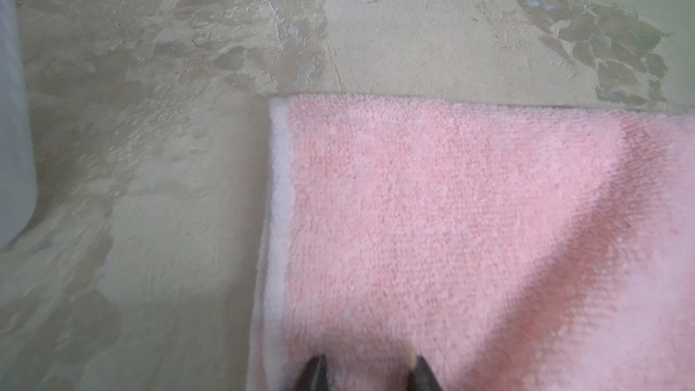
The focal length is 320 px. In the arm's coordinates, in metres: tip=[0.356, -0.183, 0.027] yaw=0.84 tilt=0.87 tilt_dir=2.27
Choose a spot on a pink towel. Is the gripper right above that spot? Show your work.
Pink towel: pixel (598, 260)
Going straight down, the gripper lands at: (361, 340)
Error right in the picture ~ 0.083 m
Error up in the picture ~ 0.022 m
Picture right, in the arm's axes = (cos(yaw), sin(yaw)) = (cos(0.84), sin(0.84)) = (0.667, 0.745)
Picture up, in the arm's axes = (-sin(yaw), cos(yaw)) = (-0.745, 0.667)
Move = error right * picture right + error up * picture up = 0.083 * (0.667, 0.745) + 0.022 * (-0.745, 0.667) = (0.039, 0.077) m
New position = tip + move = (0.356, -0.183) + (0.039, 0.077) = (0.395, -0.106) m
Distance to move = sqrt(0.039**2 + 0.077**2) = 0.086 m
Lined up (within 0.02 m)? 0.086 >= 0.02, so no
